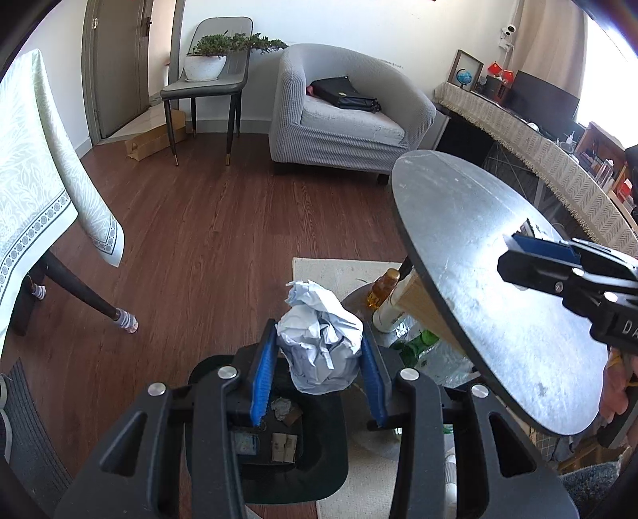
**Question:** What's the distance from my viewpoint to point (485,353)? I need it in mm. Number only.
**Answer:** 127

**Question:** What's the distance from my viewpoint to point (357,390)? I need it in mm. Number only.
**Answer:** 461

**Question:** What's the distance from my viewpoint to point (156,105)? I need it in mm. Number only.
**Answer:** 1771

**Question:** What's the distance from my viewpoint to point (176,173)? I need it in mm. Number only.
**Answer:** 1029

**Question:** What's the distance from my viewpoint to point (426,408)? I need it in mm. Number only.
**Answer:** 57

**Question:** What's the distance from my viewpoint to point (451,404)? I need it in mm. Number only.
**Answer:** 63

